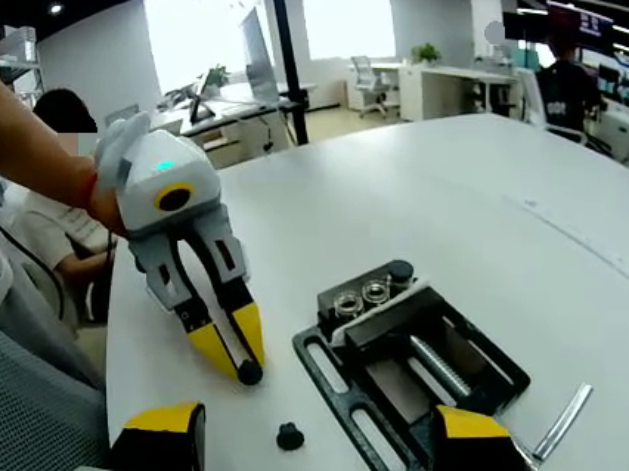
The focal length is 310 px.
The camera is separated from the spot at pixel (96, 272) by 28 in.
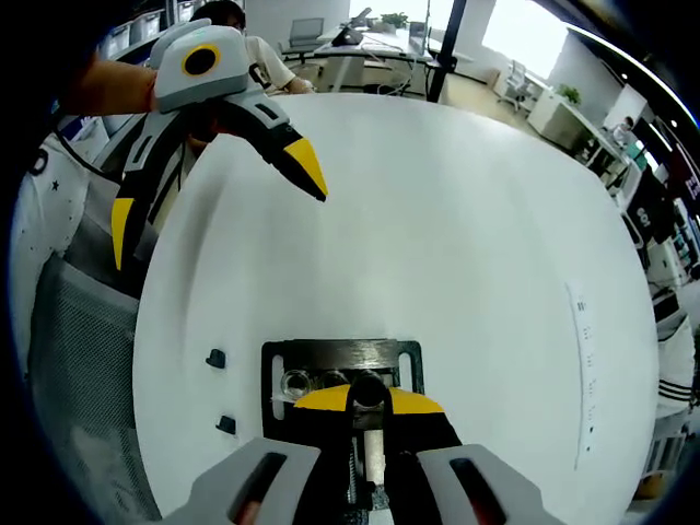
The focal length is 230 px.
The camera is separated from the dark rubber stopper seen at (369, 391) by 4 in.
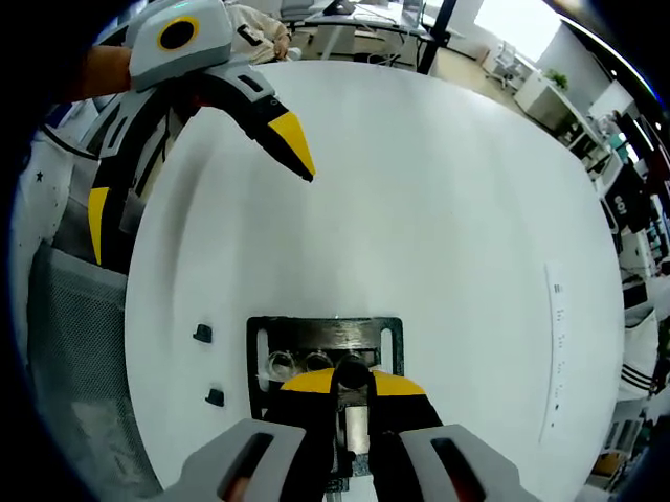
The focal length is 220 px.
The camera is separated from the dark rubber stopper seen at (350, 373) by 4 in.
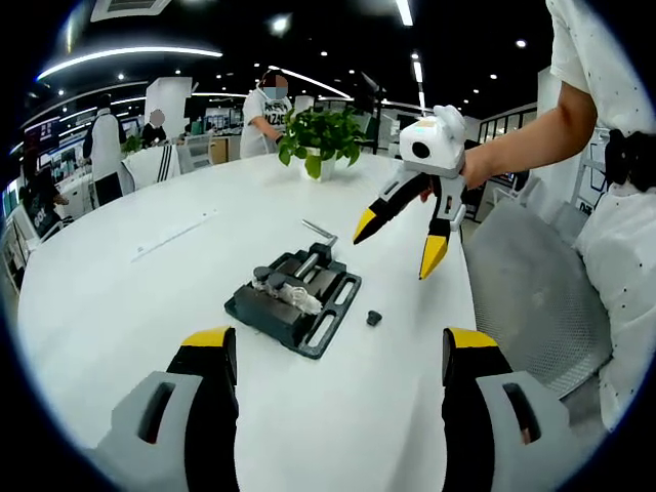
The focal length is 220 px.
The camera is separated from the stopper seen at (374, 319) by 10 in.
